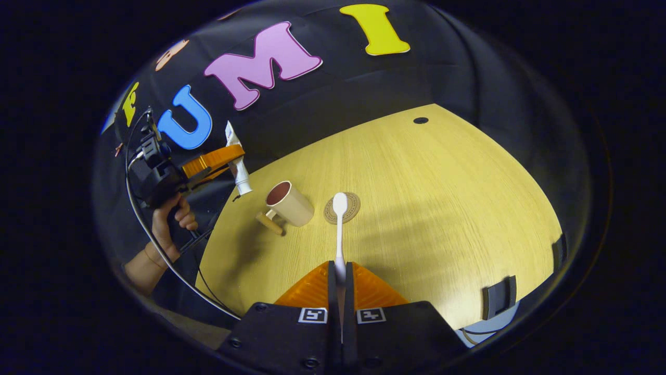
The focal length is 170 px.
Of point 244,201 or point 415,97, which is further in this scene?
point 244,201

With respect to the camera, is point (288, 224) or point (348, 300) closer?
point (348, 300)

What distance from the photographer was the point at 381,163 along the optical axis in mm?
428

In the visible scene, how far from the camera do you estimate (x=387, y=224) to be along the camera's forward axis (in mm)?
299

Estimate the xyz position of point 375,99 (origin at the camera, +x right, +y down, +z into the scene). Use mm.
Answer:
(163, -411, 542)

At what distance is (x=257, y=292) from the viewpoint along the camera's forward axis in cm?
30.8

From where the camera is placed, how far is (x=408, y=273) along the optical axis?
0.701 feet

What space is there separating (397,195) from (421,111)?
47.0cm

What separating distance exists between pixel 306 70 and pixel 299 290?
634 mm

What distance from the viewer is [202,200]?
81.2cm

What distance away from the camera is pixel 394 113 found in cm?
60.1

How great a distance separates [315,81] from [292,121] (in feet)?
0.672

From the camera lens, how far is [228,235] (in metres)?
0.555

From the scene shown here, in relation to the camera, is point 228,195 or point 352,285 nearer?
point 352,285

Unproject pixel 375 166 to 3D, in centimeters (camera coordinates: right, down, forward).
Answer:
(11.2, -7.8, 43.1)

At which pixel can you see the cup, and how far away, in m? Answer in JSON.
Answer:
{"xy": [289, 203], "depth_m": 0.358}

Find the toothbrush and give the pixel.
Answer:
(340, 229)

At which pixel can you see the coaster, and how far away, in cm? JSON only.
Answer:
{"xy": [353, 205], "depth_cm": 37.4}

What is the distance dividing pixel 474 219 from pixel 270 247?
1.543ft

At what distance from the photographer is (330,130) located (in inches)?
26.00
